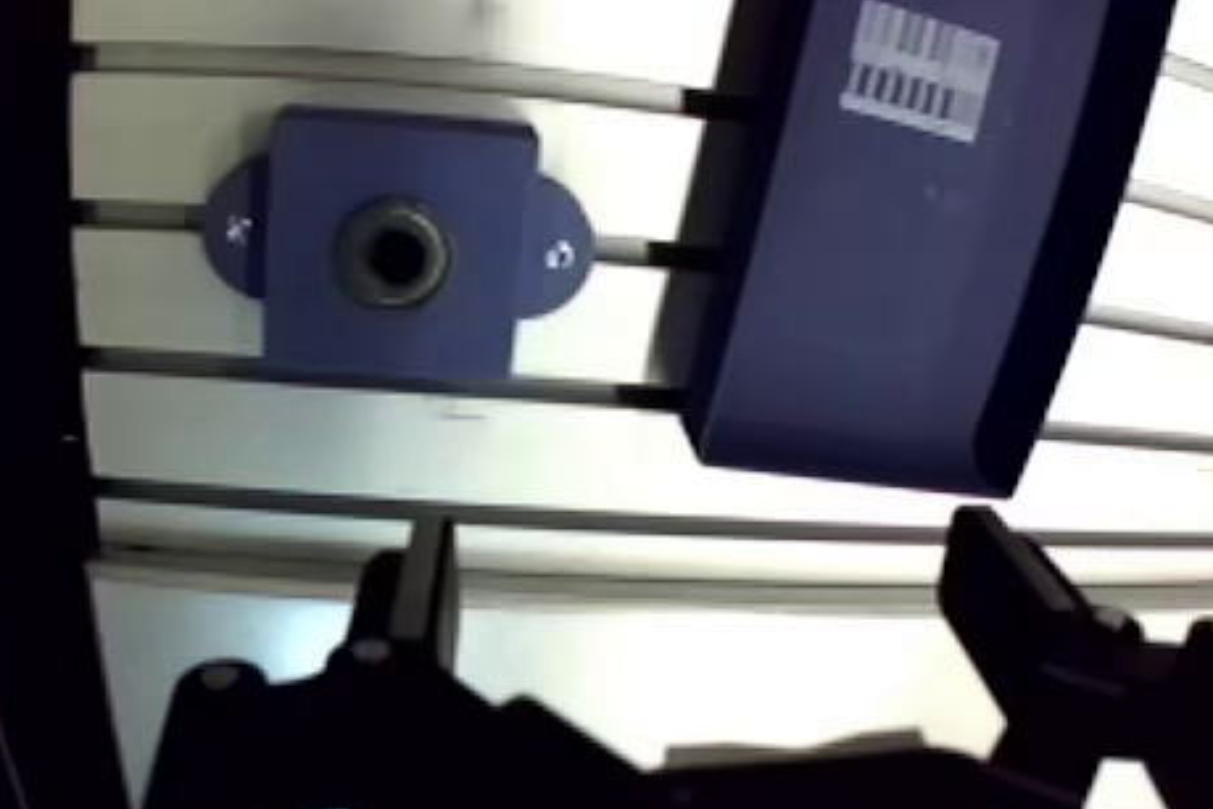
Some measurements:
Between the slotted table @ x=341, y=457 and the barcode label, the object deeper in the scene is the slotted table.
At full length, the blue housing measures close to 0.118 meters.
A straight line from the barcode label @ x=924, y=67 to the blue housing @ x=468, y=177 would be 0.147 meters long.
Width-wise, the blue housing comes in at 0.079 meters.
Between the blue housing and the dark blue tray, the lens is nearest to the blue housing.
